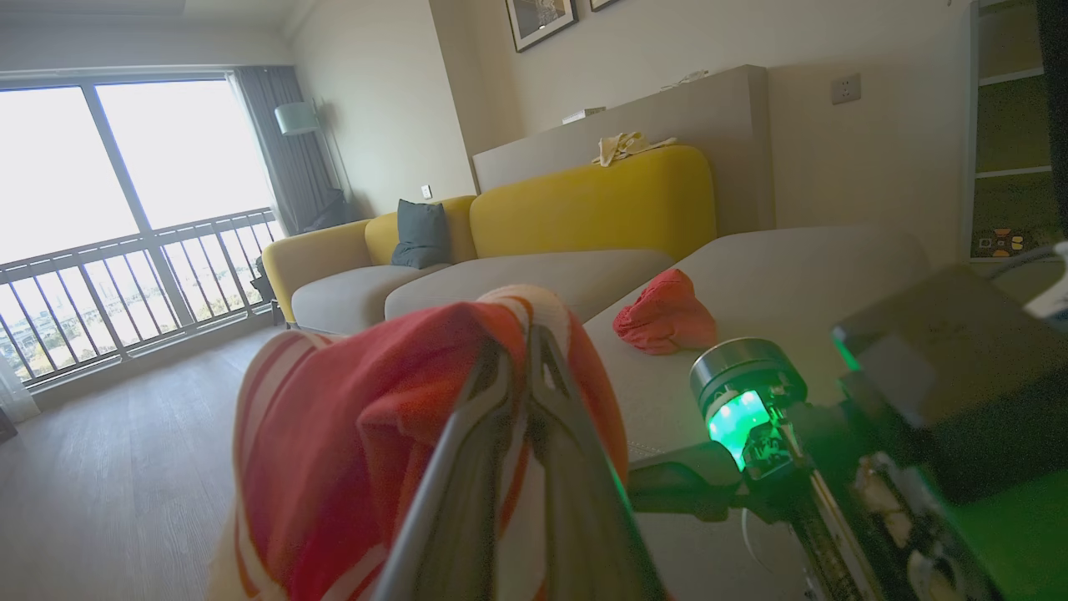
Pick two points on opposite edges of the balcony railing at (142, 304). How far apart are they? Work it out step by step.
Real size ~ 73.4 cm
Edge pixels: (127, 236), (152, 343)
Size in the image = sqrt((152 - 127)**2 + (343 - 236)**2) = 110 px
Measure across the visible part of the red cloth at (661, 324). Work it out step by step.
Real size ~ 11.9 cm
Edge pixels: (629, 343), (699, 302)
Size in the image = sqrt((699 - 629)**2 + (343 - 302)**2) = 81 px
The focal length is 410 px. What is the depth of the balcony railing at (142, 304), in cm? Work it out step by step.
Distance from the camera = focal length * real size / size in the image = 410 * 73.4 / 110 = 273.6 cm
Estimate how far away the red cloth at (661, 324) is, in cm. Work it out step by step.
Distance from the camera = focal length * real size / size in the image = 410 * 11.9 / 81 = 60.2 cm
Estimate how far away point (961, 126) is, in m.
1.141
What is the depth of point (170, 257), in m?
2.786
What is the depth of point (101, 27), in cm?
231.9
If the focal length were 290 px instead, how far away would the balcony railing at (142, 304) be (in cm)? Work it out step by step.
Distance from the camera = focal length * real size / size in the image = 290 * 73.4 / 110 = 193.5 cm
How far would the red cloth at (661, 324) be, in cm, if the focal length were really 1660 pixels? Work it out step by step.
Distance from the camera = focal length * real size / size in the image = 1660 * 11.9 / 81 = 243.9 cm
